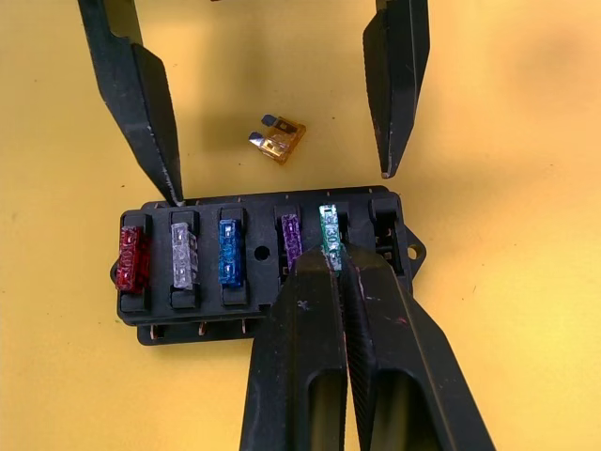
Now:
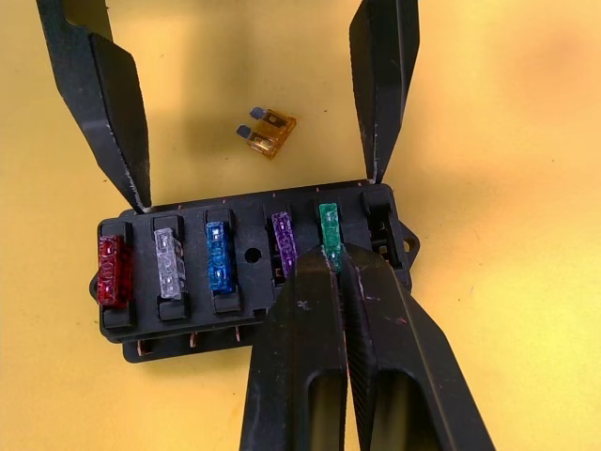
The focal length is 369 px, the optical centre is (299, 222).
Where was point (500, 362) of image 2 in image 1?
[502, 357]
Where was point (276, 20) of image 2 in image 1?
[287, 30]
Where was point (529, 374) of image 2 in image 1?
[529, 369]
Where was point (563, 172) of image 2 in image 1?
[562, 177]
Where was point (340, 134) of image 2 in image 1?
[348, 140]
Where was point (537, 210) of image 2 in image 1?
[537, 213]
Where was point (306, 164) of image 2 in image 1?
[316, 169]
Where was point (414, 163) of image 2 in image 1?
[420, 168]
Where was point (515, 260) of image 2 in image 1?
[516, 261]
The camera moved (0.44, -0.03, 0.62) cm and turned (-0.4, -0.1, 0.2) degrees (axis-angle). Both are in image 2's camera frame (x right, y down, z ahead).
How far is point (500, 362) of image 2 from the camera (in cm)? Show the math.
Same point in image 1: (502, 357)
Lens distortion: small
Without the rotation = (502, 357) rotated by (0.4, 0.1, -0.2) degrees = (503, 354)
Parallax in y = 354 - 362 = -8 px, too small to triangulate
Estimated depth ≈ 12.3 cm
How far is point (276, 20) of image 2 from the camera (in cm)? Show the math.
Same point in image 1: (287, 30)
Lens distortion: small
Without the rotation = (287, 30) rotated by (0.4, 0.1, -0.2) degrees = (287, 27)
Parallax in x = 287 - 276 = 11 px
Pixels from centre = 287 - 299 = -12 px
Depth = (focal length · move right - pixels from centre · move ahead) / parallax = (369 · 0.44 - (-12) · 0.62) / 11 = (162.36 - (-7.44)) / 11 = 169.8 / 11 = 15.4 cm
